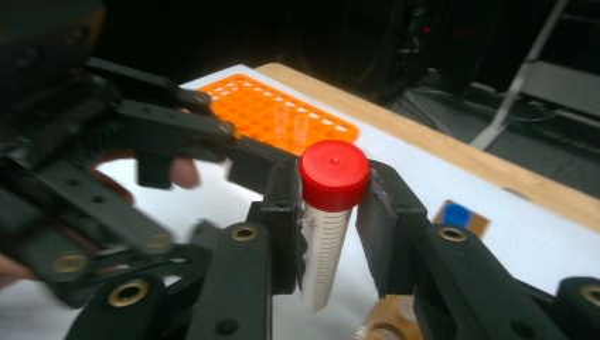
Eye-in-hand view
Determine the additional camera distance of the spot at (428, 121) over the spot at (72, 285). Reply in plain English. From the viewpoint, the spot at (428, 121) is farther than the spot at (72, 285) by approximately 63.8 in.
Please compare the spot at (535, 252) and the spot at (411, 99) and say which is nearer to the camera. Reply in plain English. Comparing the spot at (535, 252) and the spot at (411, 99), the smaller distance from the camera belongs to the spot at (535, 252).
The spot at (347, 316) is how far from the camera? Reply in plain English. Along the camera's viewing axis, the spot at (347, 316) is 10.5 in out.
So how far away from us is the spot at (164, 29) in this picture? Reply in plain English. The image puts the spot at (164, 29) at a depth of 42.7 in.
